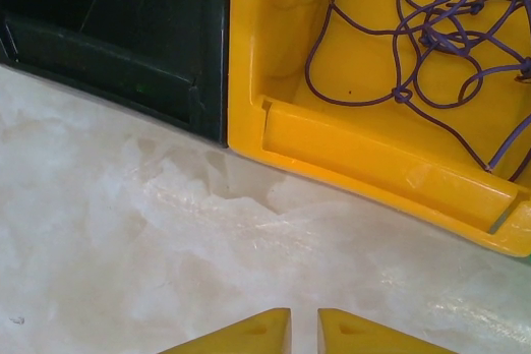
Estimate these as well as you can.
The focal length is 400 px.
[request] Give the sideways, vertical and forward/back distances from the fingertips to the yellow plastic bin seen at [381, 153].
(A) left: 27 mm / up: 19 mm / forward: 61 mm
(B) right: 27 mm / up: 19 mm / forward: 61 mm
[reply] (B) right: 27 mm / up: 19 mm / forward: 61 mm
